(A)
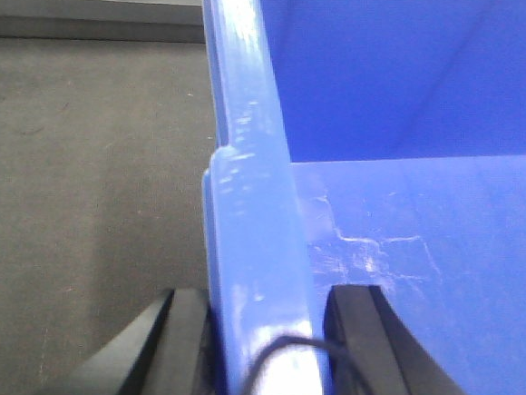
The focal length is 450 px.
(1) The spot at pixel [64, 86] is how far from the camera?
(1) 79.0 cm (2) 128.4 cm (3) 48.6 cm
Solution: 1
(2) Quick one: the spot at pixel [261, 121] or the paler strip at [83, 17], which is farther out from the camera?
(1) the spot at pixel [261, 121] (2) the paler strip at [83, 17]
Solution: 2
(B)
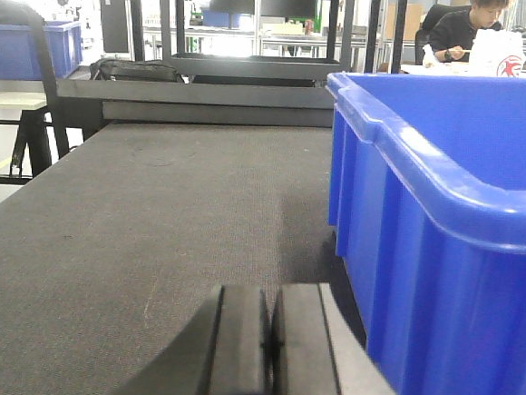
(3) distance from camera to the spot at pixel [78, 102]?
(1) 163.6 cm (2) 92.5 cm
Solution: 2
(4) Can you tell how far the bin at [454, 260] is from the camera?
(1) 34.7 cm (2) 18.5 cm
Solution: 2
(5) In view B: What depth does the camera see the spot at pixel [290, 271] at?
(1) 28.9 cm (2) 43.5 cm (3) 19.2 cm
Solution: 2
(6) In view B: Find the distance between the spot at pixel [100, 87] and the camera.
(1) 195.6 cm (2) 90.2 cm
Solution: 2
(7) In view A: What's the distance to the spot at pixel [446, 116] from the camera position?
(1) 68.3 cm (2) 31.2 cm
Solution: 2
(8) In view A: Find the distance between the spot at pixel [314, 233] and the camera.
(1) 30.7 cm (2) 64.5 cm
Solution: 1
